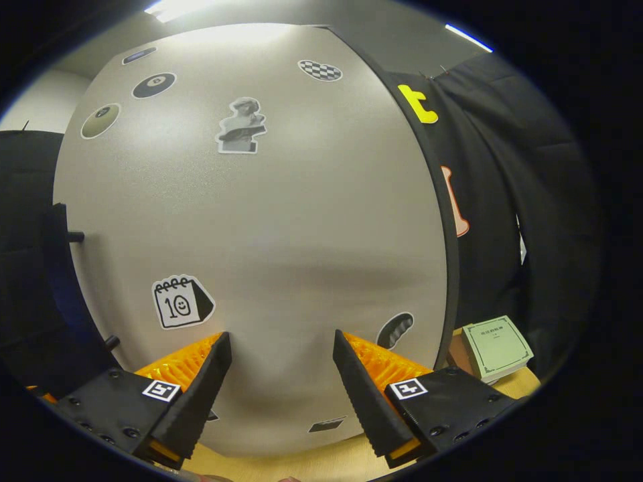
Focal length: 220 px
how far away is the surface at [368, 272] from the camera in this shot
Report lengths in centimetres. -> 17.0 cm
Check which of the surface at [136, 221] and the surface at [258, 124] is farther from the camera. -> the surface at [258, 124]
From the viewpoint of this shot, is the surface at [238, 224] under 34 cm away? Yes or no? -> yes
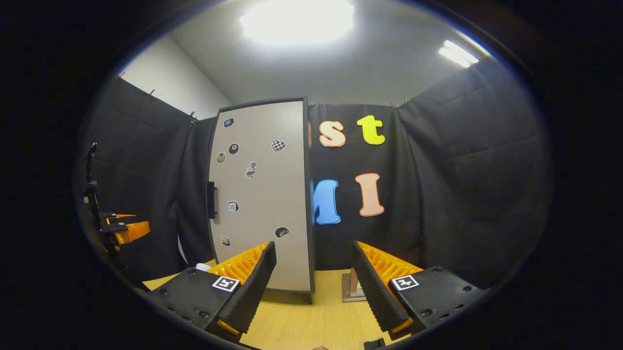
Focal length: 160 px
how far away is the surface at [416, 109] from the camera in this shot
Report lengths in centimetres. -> 78.0 cm
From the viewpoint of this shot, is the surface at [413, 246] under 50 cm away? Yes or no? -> no
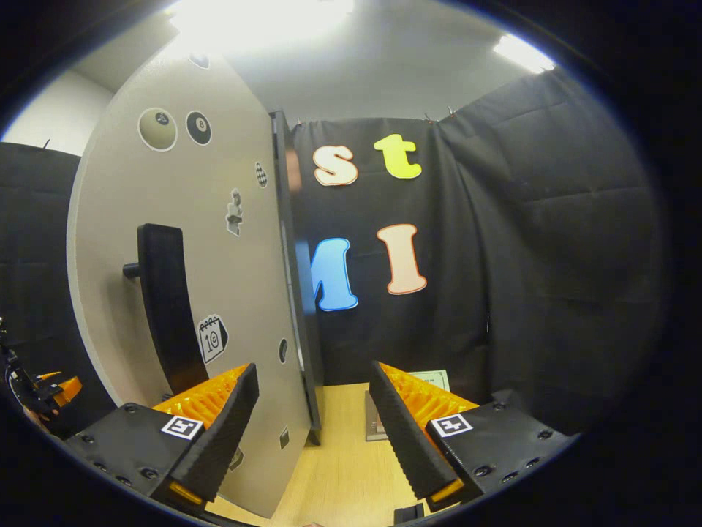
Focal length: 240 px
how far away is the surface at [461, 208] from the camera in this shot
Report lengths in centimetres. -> 82.7 cm
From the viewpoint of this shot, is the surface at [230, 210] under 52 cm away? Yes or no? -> yes
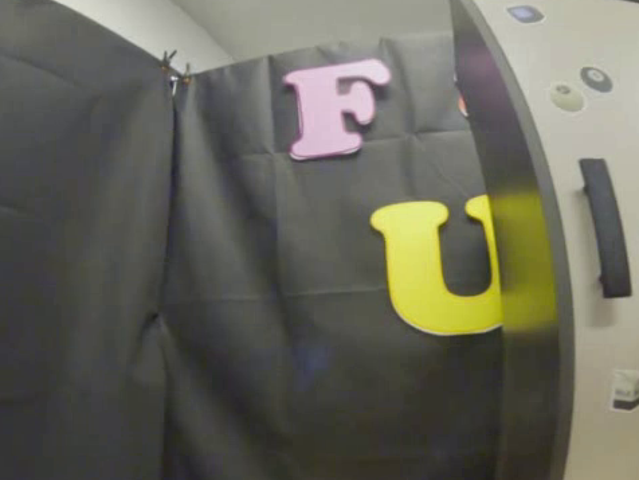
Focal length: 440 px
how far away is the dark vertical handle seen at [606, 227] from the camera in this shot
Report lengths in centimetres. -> 34.3 cm
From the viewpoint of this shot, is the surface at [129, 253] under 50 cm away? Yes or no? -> no
